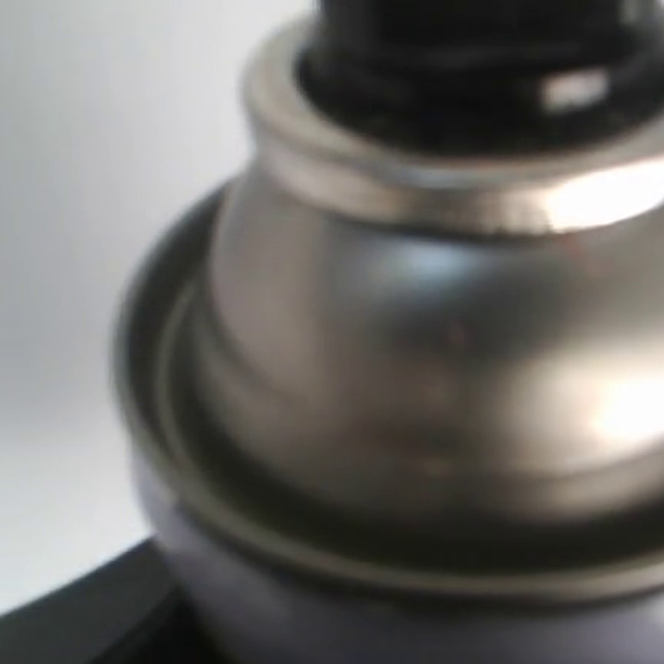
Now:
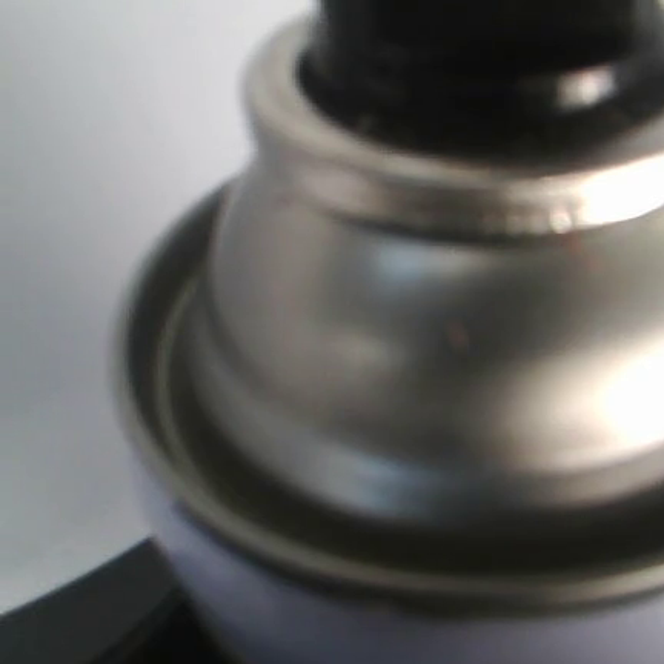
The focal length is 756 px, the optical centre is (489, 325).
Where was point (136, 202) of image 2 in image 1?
[83, 337]
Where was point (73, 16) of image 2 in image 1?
[92, 196]
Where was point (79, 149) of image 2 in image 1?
[56, 288]
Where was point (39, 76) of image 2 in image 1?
[50, 229]
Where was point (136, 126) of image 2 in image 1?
[106, 283]
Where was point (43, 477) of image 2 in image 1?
out of view
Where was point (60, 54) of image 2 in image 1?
[72, 219]
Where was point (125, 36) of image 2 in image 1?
[125, 219]
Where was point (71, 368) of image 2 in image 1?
out of view
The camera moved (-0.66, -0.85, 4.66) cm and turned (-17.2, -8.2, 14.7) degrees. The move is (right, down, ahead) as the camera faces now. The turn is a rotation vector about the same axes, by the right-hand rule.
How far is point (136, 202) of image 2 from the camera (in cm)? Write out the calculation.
Same point in image 1: (83, 337)
Lens distortion: small
With the camera's turn undone = (83, 337) rotated by (17.2, 8.2, -14.7) degrees = (193, 200)
Shift in x = 193 - 136 = 57 px
Pixels from centre = 193 - 489 = -296 px
Depth = (focal length * move right - pixels from centre * move ahead) / shift = (756 * (-0.66) - (-296) * 4.66) / 57 = (-498.96 - (-1379.36)) / 57 = 880.4 / 57 = 15.4 cm
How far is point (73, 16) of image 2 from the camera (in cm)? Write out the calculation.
Same point in image 1: (92, 196)
Lens distortion: small
With the camera's turn undone = (92, 196) rotated by (17.2, 8.2, -14.7) degrees = (148, 60)
Shift in x = 148 - 73 = 75 px
Pixels from centre = 148 - 489 = -341 px
Depth = (focal length * move right - pixels from centre * move ahead) / shift = (756 * (-0.66) - (-341) * 4.66) / 75 = (-498.96 - (-1589.06)) / 75 = 1090.1 / 75 = 14.5 cm
